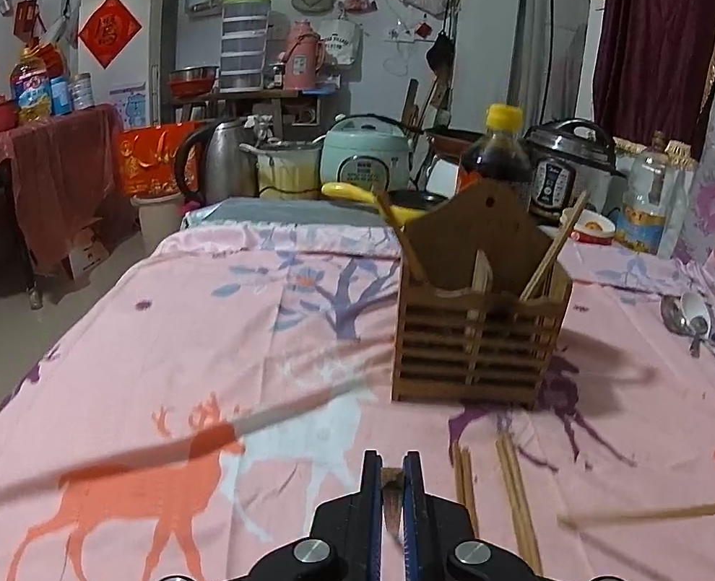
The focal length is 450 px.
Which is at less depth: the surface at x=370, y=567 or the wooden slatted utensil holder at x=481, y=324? surface at x=370, y=567
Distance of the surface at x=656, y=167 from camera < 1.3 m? yes
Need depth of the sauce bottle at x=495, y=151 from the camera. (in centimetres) 39.0
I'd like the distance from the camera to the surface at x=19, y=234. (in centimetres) 141.2
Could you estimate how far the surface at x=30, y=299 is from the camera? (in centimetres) 157.2
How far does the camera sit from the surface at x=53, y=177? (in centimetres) 145.6
